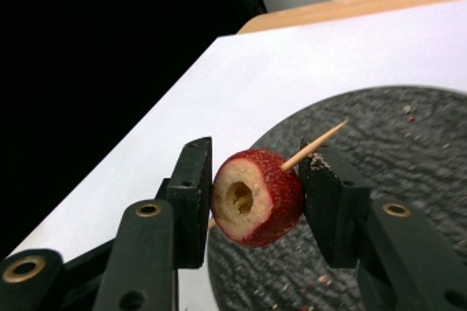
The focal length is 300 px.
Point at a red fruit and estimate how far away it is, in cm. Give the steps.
Position in the image: (258, 192)
Edges: (257, 150), (257, 245)
Size in the image = 245 - 150 = 95 px
True size ~ 3.0 cm
Distance from the camera = focal length * true size / size in the image = 300 * 3.0 / 95 = 9.5 cm
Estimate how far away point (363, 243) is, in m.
0.070
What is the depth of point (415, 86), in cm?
21.4
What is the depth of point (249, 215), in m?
0.089
